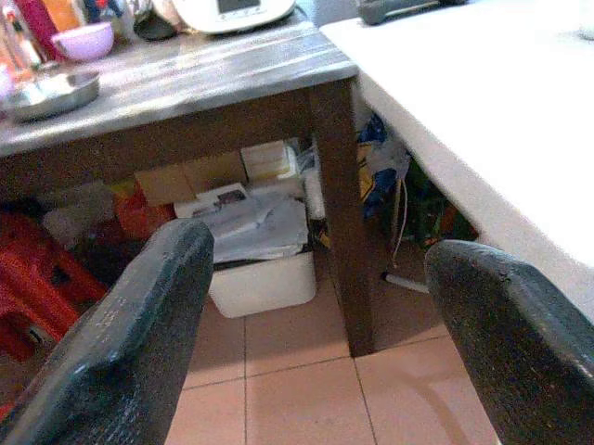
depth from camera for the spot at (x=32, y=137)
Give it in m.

0.490 meters

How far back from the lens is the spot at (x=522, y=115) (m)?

0.288 meters

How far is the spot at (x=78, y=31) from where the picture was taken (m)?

0.935 meters

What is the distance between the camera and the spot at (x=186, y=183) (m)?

1.087 meters

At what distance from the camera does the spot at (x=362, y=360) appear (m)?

0.941 meters

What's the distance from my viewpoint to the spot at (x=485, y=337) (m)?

0.079 meters

